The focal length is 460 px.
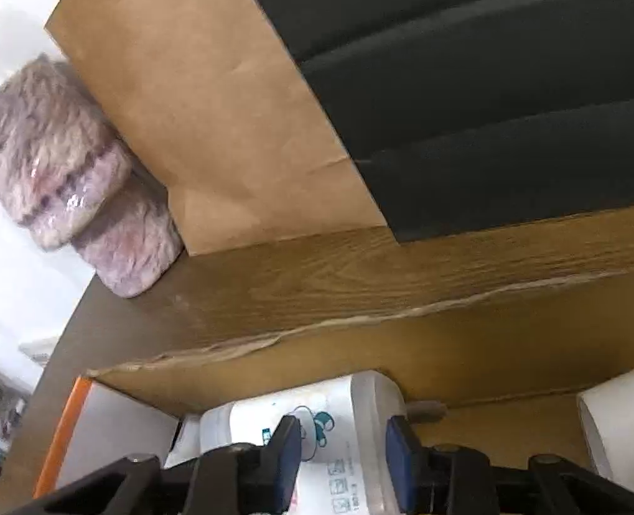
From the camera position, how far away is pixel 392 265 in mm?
279

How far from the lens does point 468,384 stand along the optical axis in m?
0.177

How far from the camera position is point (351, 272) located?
295 millimetres

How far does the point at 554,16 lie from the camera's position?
0.534ft

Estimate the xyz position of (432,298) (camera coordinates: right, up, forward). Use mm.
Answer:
(63, -22, 248)

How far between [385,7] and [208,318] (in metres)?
0.251

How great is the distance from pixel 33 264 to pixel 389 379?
73.6 centimetres

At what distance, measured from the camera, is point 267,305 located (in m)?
0.317

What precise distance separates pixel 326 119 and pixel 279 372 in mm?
153

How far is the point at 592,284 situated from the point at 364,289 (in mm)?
163

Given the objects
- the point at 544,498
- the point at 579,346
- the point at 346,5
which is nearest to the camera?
the point at 544,498

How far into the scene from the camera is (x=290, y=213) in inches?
13.07

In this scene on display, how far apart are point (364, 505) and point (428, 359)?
6.4cm

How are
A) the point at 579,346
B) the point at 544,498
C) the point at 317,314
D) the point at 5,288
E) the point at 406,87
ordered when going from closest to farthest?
the point at 544,498 → the point at 579,346 → the point at 406,87 → the point at 317,314 → the point at 5,288

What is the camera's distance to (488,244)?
0.828 feet

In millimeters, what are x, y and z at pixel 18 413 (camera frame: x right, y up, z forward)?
(-1231, -588, 1525)

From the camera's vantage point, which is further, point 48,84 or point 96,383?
point 48,84

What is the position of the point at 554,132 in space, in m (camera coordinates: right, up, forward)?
(0.116, 0.066, 0.204)

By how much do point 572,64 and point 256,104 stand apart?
18.6 cm

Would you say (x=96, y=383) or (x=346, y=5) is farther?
(x=96, y=383)

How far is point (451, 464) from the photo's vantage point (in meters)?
0.090

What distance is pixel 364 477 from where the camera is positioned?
129mm

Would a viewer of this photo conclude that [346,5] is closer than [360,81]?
Yes
